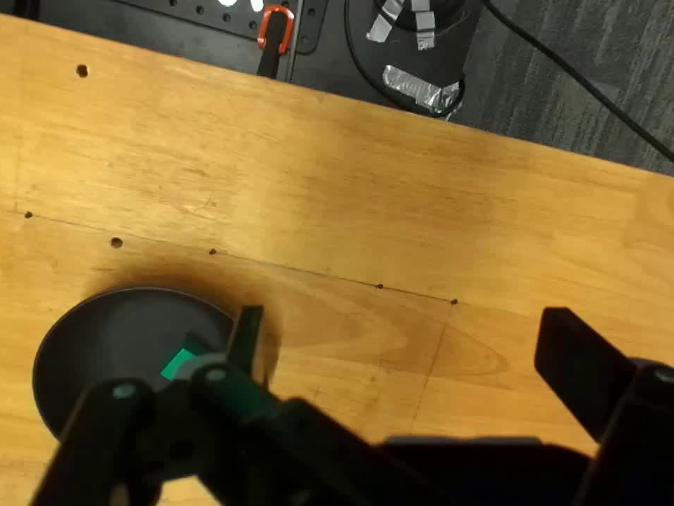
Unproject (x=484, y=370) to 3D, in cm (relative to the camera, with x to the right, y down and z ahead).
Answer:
(13.4, 10.7, 47.9)

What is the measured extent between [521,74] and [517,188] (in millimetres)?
938

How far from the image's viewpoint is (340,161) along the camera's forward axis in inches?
16.09

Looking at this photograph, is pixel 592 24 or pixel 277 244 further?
pixel 592 24

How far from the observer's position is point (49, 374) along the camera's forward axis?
0.38 metres

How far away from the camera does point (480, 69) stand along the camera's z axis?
1.23 m

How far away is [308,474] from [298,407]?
0.02m

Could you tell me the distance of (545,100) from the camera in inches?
49.92

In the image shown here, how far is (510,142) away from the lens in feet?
1.37

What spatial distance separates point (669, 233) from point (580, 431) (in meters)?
0.20

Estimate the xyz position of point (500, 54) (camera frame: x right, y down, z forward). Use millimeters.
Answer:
(379, -461, 1226)

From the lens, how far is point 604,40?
124.9 cm

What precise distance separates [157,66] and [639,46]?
4.174 ft

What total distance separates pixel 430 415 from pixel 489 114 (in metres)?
0.95

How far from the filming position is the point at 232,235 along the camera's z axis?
0.42 metres

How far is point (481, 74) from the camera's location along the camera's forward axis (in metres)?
1.23

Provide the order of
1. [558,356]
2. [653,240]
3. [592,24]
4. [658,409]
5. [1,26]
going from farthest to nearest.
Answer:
[592,24], [653,240], [1,26], [558,356], [658,409]

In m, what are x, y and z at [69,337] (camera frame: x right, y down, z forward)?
(-0.204, 0.065, 0.381)

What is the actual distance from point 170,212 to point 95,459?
0.34 m

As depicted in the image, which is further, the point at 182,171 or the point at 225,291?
the point at 225,291

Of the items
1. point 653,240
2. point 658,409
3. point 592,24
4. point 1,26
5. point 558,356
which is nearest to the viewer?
point 658,409

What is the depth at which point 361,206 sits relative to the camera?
42.1 cm

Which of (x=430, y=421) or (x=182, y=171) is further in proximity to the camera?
(x=430, y=421)
